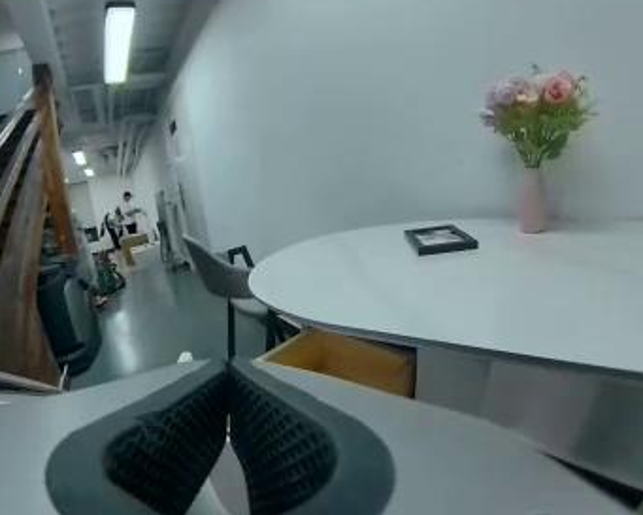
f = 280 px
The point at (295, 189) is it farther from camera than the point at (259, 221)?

No

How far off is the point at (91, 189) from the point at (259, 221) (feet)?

12.0 ft

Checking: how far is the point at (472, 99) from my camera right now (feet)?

2.3 ft

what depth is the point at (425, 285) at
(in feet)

1.5 ft

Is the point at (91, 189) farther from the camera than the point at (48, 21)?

Yes

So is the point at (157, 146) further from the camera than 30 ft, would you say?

No

